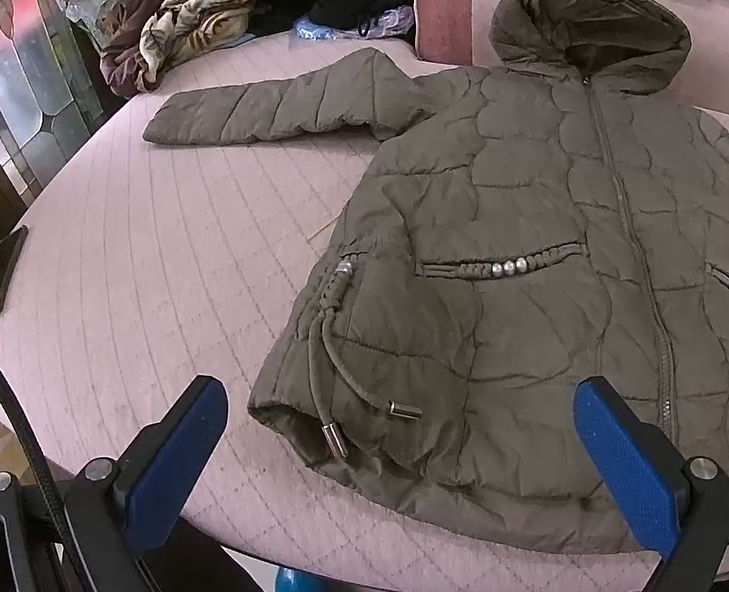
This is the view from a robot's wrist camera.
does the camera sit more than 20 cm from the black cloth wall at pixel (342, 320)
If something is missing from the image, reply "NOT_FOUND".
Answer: NOT_FOUND
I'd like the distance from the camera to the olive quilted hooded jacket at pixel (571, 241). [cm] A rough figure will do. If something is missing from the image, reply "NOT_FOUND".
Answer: 30 cm
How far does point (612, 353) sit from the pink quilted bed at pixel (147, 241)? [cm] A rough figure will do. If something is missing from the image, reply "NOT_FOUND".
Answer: 45 cm
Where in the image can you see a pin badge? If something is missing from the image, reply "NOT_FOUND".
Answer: NOT_FOUND
